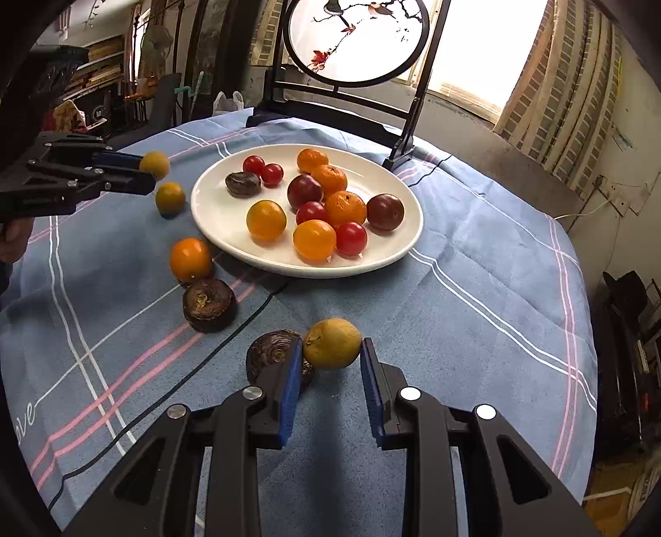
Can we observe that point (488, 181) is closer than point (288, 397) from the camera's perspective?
No

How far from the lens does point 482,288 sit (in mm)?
256

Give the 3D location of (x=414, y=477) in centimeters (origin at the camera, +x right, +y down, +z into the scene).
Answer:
(1.8, 4.4, 4.2)

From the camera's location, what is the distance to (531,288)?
0.27 m

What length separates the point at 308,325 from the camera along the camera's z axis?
0.619 feet

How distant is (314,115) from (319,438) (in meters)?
0.56

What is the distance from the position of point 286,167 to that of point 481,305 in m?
0.31

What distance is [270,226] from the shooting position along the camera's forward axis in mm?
212

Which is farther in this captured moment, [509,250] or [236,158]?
[509,250]

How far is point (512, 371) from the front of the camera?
18.6 centimetres

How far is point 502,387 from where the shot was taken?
0.573 feet

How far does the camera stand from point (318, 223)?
21.2 centimetres

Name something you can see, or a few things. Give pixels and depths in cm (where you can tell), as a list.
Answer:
- blue striped tablecloth (475, 289): 25.3 cm
- white plate (207, 206): 23.5 cm
- black cable (232, 336)
- small yellow fruit (333, 343): 11.0 cm

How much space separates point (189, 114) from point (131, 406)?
1974mm

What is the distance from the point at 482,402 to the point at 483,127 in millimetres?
1078

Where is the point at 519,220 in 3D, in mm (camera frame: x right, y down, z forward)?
(387, -127, 412)

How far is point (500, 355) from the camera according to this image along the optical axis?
0.20 meters

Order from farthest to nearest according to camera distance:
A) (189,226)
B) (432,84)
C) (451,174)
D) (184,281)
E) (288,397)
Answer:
(432,84)
(451,174)
(189,226)
(184,281)
(288,397)
